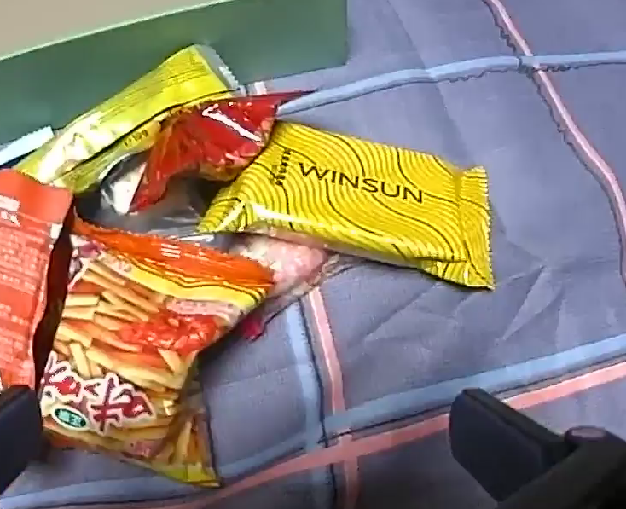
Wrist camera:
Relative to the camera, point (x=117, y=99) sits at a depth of 25.0 cm.
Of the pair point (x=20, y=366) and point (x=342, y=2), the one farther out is point (x=342, y=2).
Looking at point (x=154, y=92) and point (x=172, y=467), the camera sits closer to point (x=172, y=467).
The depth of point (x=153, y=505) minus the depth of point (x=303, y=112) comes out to -9.6 cm.
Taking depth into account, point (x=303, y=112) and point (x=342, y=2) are 5.6 cm apart.
